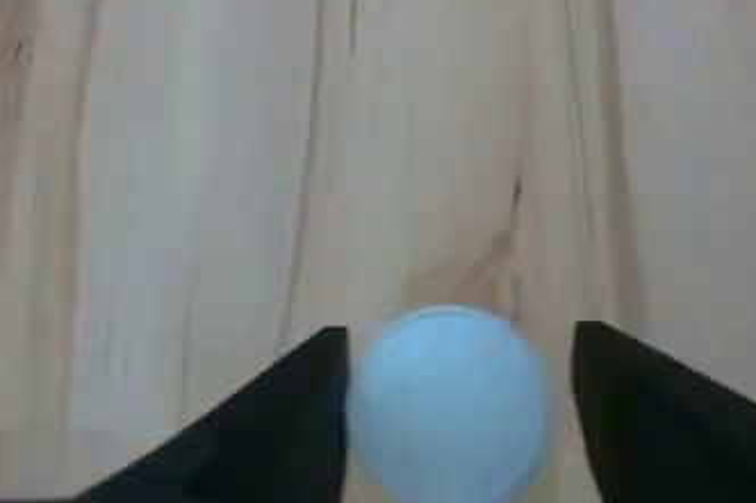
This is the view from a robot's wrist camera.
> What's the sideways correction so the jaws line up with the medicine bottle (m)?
0.003 m left, more or less.
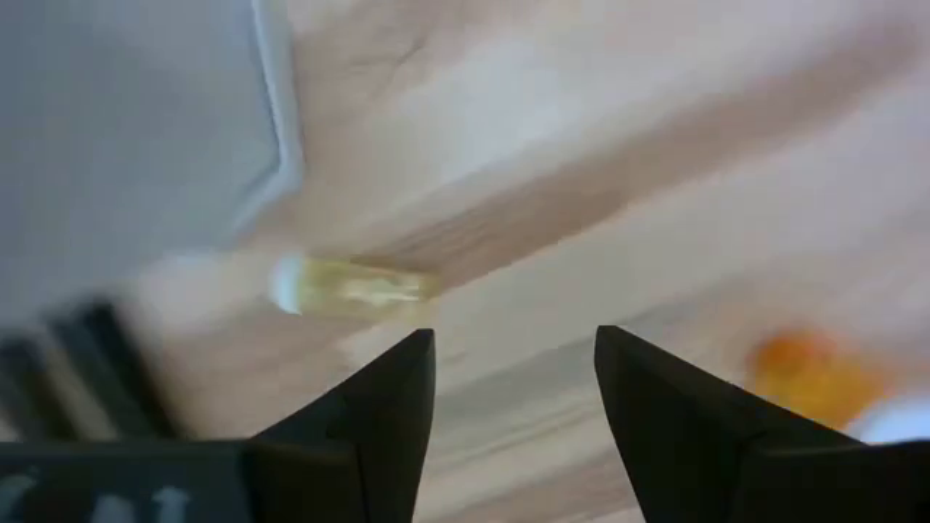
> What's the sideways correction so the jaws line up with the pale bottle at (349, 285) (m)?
0.068 m left, more or less.
